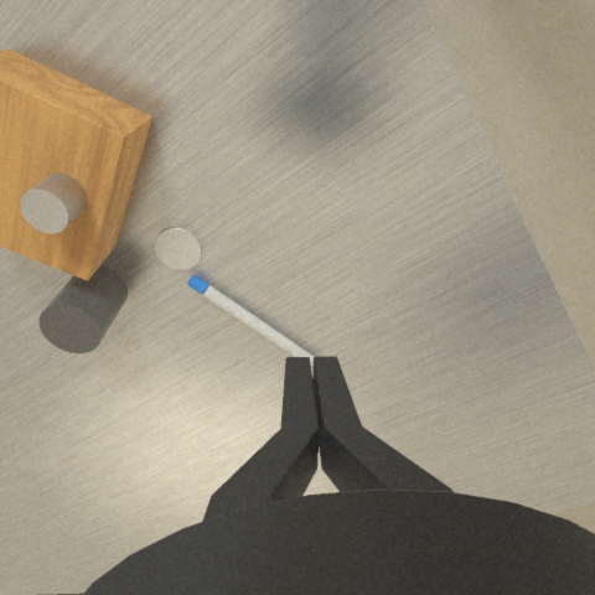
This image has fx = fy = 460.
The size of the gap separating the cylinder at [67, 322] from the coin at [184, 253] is 1 in.
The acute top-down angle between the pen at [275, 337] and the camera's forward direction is 52°.
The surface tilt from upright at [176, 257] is 90°.
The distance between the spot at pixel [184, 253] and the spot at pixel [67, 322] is 3 in.
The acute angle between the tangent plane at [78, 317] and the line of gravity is 89°.
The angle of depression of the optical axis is 56°.
